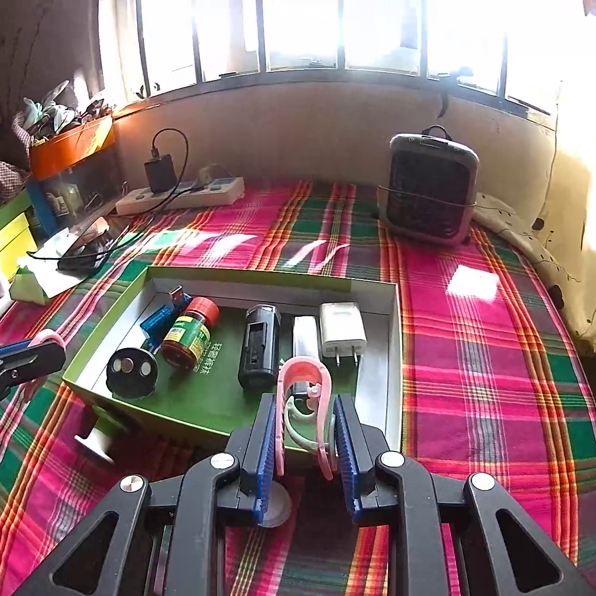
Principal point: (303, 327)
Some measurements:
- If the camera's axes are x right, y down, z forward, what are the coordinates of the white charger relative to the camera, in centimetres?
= (3.0, 0.7, 21.6)
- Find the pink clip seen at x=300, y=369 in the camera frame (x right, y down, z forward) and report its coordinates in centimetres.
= (-0.1, 1.7, 12.1)
